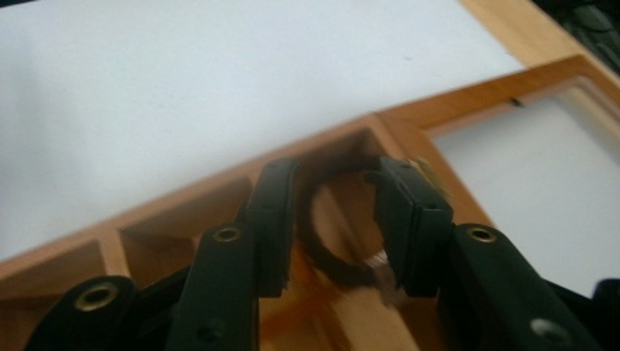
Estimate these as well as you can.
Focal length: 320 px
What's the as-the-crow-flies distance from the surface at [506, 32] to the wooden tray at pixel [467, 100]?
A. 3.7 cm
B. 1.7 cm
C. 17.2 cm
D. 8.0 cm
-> C
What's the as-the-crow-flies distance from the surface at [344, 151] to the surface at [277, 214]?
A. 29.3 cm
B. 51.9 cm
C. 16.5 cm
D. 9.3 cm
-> D
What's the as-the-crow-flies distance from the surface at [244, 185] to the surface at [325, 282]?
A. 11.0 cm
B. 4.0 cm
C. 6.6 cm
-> C
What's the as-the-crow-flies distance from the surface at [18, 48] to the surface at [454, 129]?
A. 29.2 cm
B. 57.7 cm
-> A
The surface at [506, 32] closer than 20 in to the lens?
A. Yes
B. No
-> A
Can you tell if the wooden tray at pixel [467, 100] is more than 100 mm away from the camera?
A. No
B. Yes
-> B
